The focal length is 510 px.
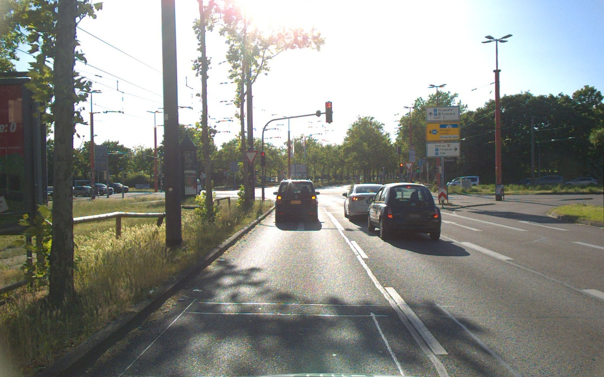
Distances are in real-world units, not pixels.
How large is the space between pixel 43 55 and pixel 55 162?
1174 mm

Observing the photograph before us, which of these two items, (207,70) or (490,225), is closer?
(207,70)

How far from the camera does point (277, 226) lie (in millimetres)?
17867

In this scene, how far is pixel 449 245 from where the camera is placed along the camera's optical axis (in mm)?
12597

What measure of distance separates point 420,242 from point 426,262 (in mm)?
3423

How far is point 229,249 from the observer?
37.4 feet

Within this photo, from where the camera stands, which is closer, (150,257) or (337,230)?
(150,257)

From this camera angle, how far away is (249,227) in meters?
16.1

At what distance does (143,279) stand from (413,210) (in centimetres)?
858

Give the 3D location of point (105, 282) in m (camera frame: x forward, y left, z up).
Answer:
(6.16, 2.44, -1.13)

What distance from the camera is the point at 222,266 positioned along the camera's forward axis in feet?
30.4

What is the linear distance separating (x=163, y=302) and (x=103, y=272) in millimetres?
805

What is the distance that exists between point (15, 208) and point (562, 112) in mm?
77918

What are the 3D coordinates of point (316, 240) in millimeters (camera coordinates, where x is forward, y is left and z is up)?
(13743, -255, -1418)

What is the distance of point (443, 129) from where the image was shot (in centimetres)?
3417

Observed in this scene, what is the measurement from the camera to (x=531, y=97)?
254 feet

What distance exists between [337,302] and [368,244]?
240 inches

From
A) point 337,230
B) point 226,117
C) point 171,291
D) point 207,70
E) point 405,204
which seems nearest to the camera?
point 171,291

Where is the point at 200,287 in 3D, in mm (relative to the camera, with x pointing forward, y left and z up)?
(7372, 1542, -1418)

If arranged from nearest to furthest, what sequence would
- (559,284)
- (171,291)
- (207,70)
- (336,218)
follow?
(171,291) < (559,284) < (207,70) < (336,218)

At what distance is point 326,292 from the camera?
283 inches

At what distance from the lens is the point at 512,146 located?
77470 millimetres

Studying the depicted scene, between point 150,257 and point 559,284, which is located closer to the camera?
point 150,257
